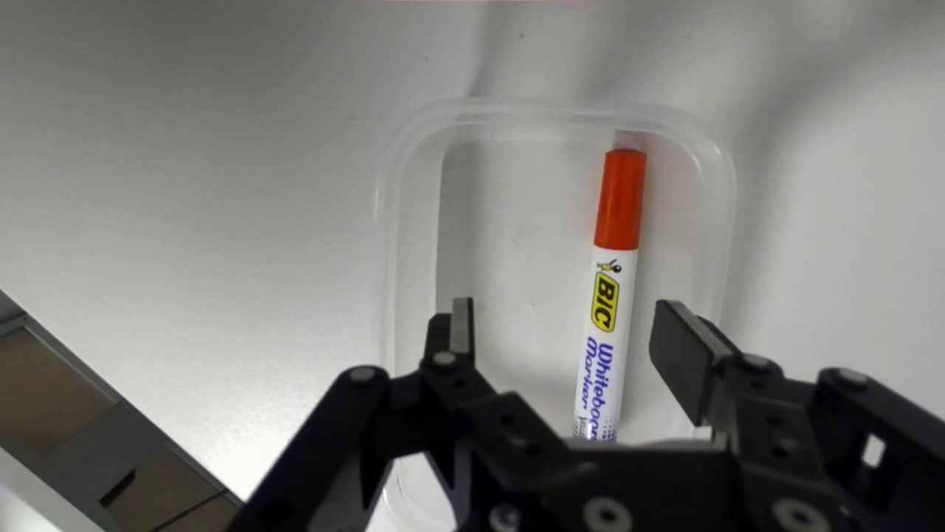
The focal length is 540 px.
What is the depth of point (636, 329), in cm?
23.2
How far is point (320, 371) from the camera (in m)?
0.25
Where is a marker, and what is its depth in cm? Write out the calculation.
Position in the image: (605, 342)
Opposite edges: (591, 292), (632, 297)
Size in the image = sqrt((632 - 591)^2 + (297 - 292)^2) = 41 px
Physical size ≈ 1.6 cm
Depth = focal length * physical size / size in the image = 540 * 1.6 / 41 = 21.1 cm
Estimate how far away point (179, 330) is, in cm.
24.9
